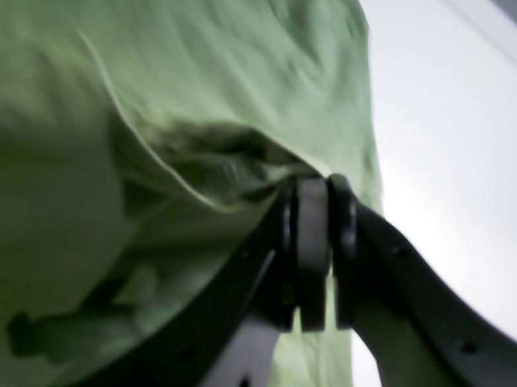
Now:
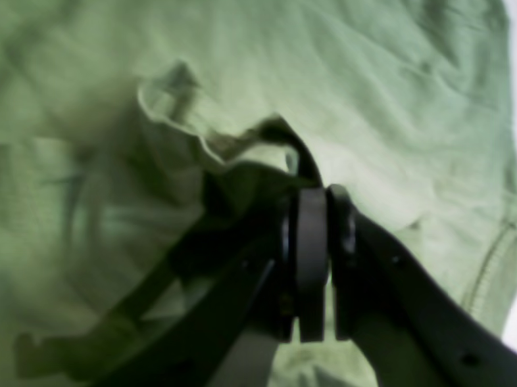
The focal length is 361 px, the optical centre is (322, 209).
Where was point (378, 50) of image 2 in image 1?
[244, 50]
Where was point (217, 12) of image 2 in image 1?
[88, 15]
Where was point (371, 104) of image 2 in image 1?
[239, 95]
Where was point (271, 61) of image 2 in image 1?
[142, 58]
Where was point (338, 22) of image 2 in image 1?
[206, 25]
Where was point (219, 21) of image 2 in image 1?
[90, 23]
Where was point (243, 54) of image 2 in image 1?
[114, 52]
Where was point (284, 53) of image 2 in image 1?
[155, 52]
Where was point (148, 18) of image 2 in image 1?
[19, 19]
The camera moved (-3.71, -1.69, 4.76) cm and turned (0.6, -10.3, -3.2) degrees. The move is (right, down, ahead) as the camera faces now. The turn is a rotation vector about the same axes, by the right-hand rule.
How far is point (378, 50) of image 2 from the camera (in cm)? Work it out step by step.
In image 1: (244, 50)
Lens distortion: small
Without the rotation = (244, 50) rotated by (-0.6, 10.3, 3.2) degrees = (319, 55)
Shift in x = 319 - 378 = -59 px
Pixels from centre = 319 - 322 = -3 px
Depth = (focal length × move right - pixels from centre × move ahead) / shift = (361 × (-3.71) - (-3) × 4.76) / (-59) = (-1339.31 - (-14.28)) / (-59) = -1325.03 / (-59) = 22.5 cm
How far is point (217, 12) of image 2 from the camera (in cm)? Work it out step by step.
In image 1: (88, 15)
Lens distortion: small
Without the rotation = (88, 15) rotated by (-0.6, 10.3, 3.2) degrees = (182, 27)
Shift in x = 182 - 217 = -35 px
Pixels from centre = 182 - 322 = -140 px
Depth = (focal length × move right - pixels from centre × move ahead) / shift = (361 × (-3.71) - (-140) × 4.76) / (-35) = (-1339.31 - (-666.4)) / (-35) = -672.91 / (-35) = 19.2 cm
